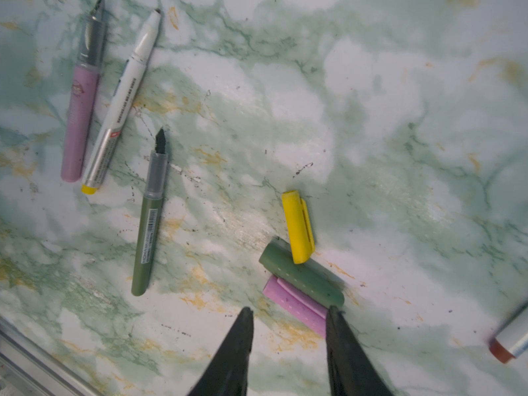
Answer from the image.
1. Tell me how to nudge the arm so it's aiming right at the yellow pen cap seen at (298, 226).
Right by 8 mm, up by 11 mm
2. What is the separation between the fingertips and the pink cap seen at (296, 302)?
(A) 49 mm
(B) 29 mm
(A) 49 mm
3. How far left or right of the fingertips is the dark green cap seen at (300, 277)?
Right by 9 mm
4. After going 26 mm forward, am I still short of the yellow pen cap seen at (298, 226)?
(A) Yes
(B) No
(A) Yes
5. Moving forward 20 mm along where it's aimed, does the hand stay short of the dark green cap seen at (300, 277)?
(A) No
(B) Yes
(B) Yes
